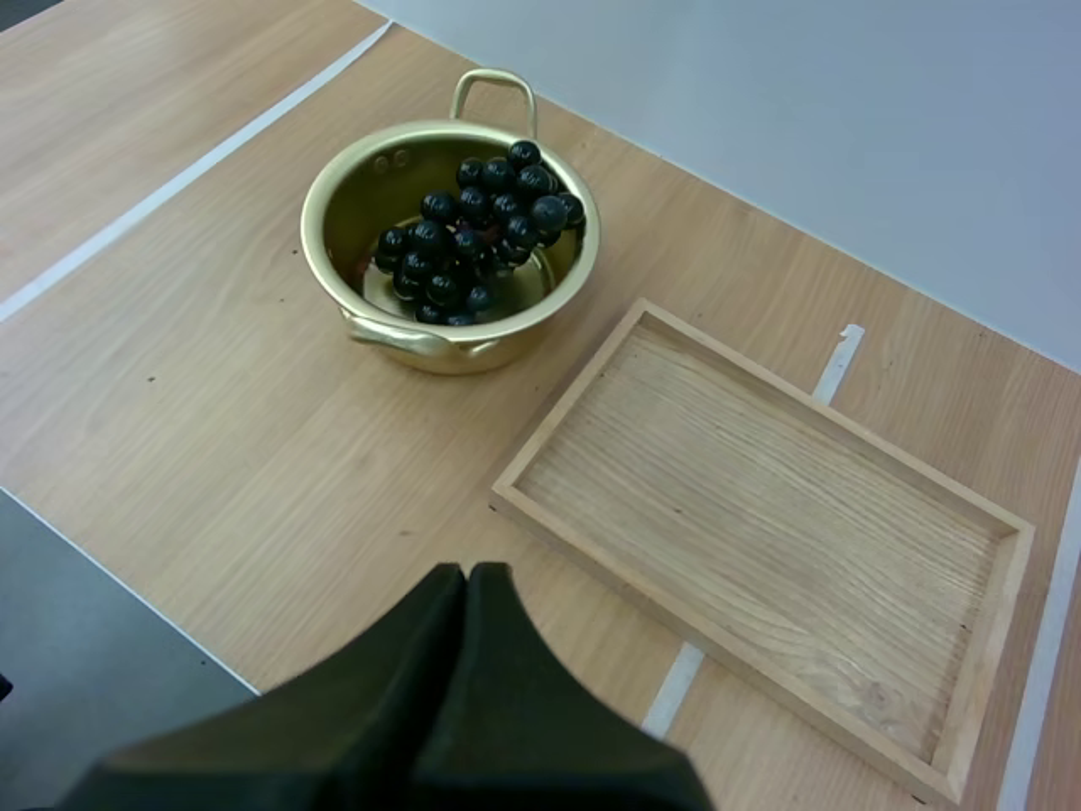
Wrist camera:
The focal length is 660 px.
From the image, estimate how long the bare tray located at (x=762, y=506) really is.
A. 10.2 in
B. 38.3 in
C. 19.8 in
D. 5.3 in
A

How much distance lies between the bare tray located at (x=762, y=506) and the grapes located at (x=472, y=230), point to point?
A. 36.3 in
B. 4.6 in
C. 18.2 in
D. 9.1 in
D

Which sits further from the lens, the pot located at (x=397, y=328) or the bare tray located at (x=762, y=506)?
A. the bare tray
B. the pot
A

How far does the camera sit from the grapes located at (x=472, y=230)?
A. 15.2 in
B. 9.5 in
A

